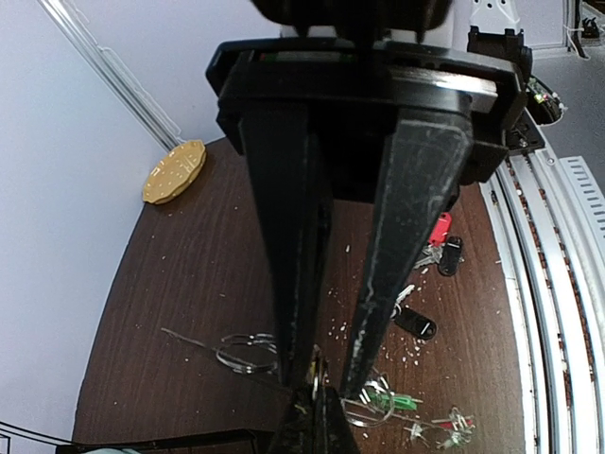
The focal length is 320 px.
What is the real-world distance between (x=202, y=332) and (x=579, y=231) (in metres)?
0.50

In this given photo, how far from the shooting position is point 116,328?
19.84 inches

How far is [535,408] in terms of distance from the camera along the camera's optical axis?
0.21 meters

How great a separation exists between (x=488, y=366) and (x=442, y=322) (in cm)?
6.7

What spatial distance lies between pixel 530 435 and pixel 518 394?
0.04m

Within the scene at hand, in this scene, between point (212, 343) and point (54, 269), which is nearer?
point (212, 343)

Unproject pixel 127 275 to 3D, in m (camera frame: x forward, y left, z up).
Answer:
(0.577, 0.380, -0.081)

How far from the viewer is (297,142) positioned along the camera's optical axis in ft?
0.25

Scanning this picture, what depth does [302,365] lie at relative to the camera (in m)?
0.08

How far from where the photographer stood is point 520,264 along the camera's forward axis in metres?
0.29

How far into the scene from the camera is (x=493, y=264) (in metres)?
0.31

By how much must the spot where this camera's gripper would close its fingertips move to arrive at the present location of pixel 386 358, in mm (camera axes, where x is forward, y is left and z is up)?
(211, -75, -74)

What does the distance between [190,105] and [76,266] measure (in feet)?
1.53

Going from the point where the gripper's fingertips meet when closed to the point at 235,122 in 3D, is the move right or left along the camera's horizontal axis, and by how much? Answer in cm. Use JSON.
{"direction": "left", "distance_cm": 2.4}

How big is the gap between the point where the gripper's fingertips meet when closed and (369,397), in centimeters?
23.0

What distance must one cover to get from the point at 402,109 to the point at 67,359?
2.214 ft

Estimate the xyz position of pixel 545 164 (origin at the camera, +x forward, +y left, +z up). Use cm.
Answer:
(33.6, -31.0, 9.6)

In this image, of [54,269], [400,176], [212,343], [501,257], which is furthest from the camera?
[54,269]

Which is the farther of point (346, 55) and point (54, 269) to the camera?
point (54, 269)

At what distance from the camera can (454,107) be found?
0.234 ft

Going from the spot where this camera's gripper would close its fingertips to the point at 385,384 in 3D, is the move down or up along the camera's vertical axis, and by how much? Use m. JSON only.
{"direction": "down", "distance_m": 0.096}

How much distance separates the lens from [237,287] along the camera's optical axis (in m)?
0.44

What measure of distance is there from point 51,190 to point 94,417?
0.44 m

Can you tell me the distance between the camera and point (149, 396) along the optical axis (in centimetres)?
39.1

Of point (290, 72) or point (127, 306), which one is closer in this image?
point (290, 72)

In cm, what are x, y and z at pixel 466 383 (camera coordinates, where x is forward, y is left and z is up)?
(25.7, -14.7, -14.0)

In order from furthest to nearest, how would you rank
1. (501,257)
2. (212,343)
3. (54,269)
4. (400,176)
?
(54,269) → (212,343) → (501,257) → (400,176)
